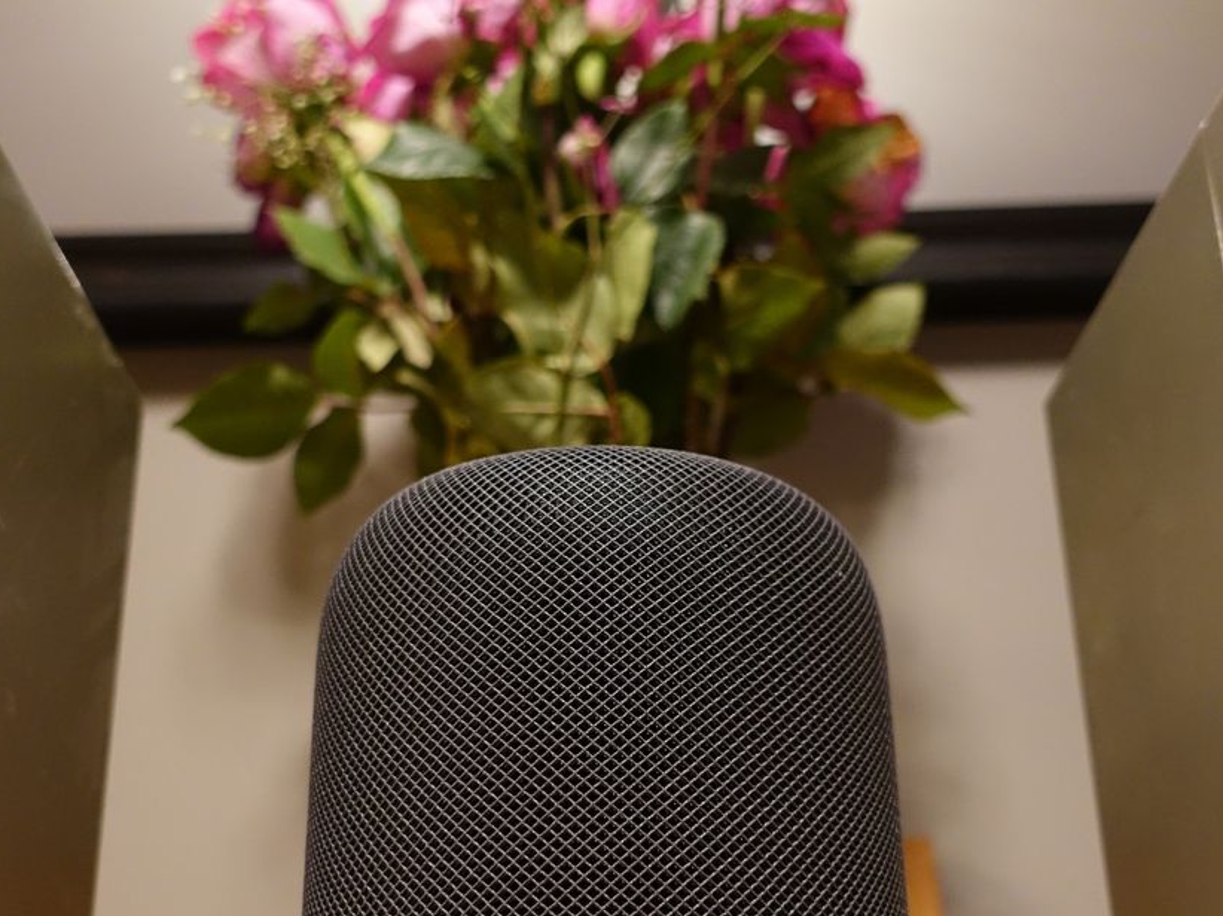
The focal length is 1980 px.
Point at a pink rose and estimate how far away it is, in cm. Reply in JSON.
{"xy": [884, 182], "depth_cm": 62.9}
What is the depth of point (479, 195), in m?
0.563
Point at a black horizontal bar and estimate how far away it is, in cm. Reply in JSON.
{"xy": [951, 266], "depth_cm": 69.7}
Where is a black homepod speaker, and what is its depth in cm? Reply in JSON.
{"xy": [603, 848], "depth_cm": 41.6}
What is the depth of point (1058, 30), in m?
0.697
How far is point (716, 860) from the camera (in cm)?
41.8
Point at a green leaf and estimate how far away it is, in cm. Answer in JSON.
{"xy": [891, 381], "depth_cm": 62.7}
